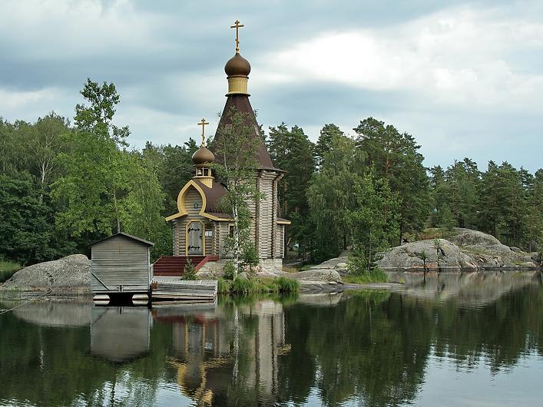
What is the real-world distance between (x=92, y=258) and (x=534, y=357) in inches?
833

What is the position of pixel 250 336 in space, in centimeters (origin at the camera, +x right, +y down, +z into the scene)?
(-72, 459, 2426)

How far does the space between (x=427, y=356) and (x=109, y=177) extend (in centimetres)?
3004

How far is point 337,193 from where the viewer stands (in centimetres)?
6496

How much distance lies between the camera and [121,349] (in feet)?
71.3

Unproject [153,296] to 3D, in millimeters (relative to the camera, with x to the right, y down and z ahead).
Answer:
(-5871, 4632, 34864)

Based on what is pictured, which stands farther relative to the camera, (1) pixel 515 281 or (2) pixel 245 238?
(1) pixel 515 281

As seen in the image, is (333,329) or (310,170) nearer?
(333,329)

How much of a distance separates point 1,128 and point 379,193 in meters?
46.6

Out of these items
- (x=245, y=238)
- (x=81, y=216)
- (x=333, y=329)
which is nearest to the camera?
(x=333, y=329)

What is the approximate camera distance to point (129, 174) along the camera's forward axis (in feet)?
160

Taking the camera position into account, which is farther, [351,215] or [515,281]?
[515,281]

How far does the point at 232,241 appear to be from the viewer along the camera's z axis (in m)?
40.9

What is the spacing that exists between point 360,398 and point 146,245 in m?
20.0

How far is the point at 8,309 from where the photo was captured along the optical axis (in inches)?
1256

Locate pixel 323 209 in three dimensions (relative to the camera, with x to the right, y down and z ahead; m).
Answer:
(4.87, 0.54, 65.69)

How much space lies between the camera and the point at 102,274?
34270 mm

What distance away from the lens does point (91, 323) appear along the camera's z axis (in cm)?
2744

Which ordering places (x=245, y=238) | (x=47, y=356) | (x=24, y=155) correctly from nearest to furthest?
(x=47, y=356) → (x=245, y=238) → (x=24, y=155)

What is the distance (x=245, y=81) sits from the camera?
156 ft

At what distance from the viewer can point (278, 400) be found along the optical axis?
51.2 feet

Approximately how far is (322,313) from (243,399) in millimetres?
15760

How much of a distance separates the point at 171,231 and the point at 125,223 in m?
5.90
